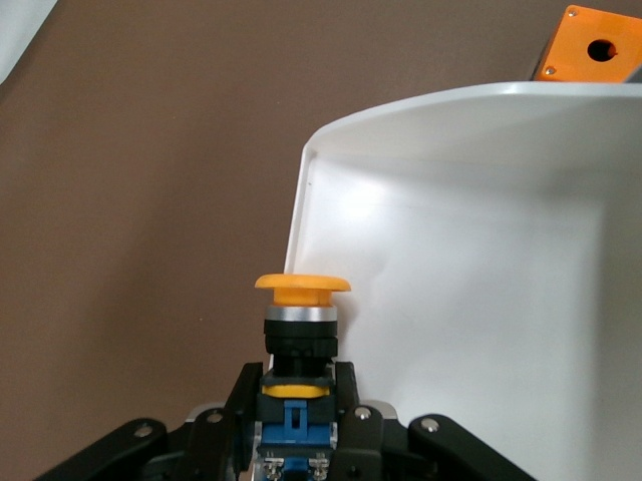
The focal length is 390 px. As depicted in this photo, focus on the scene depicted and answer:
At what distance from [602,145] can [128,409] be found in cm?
46.1

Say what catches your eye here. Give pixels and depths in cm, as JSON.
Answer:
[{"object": "button", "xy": [302, 331], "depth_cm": 13.4}]

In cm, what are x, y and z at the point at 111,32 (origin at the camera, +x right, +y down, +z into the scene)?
(-27.5, -27.2, 49.9)

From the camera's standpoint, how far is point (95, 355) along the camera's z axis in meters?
0.426

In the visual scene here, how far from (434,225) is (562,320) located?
0.065 metres

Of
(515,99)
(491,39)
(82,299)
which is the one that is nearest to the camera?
(515,99)

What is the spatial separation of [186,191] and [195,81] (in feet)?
0.451

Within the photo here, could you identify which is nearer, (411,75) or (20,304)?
(411,75)

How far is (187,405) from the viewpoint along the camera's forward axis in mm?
398

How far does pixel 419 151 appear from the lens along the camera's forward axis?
6.35 inches

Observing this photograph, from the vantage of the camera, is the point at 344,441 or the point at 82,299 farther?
the point at 82,299

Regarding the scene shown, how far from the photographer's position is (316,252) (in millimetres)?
170

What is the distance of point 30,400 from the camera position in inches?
16.96

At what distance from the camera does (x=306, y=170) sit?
17.7 cm

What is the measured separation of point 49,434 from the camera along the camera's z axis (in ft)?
1.379

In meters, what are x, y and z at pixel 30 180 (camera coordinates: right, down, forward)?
(-0.367, -0.077, 0.482)

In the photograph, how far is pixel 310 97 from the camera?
1.421 feet

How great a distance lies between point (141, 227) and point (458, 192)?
38.5cm
